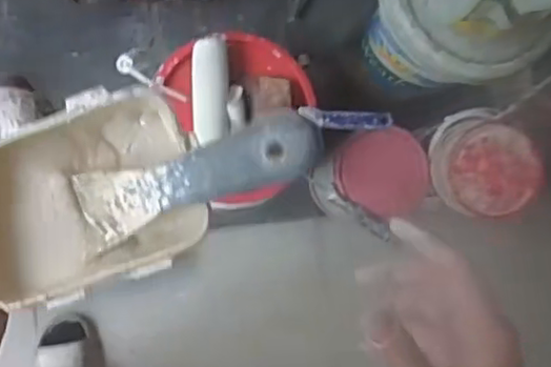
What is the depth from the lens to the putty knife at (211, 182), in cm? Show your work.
Edges: (81, 215), (323, 139)
True span across the view ~ 13.7 cm
Span in the image = sqrt((323 - 81)**2 + (215 - 139)**2) = 254 px
Focal length ~ 700 px
Distance = focal length * true span / span in the image = 700 * 13.7 / 254 = 37.8 cm
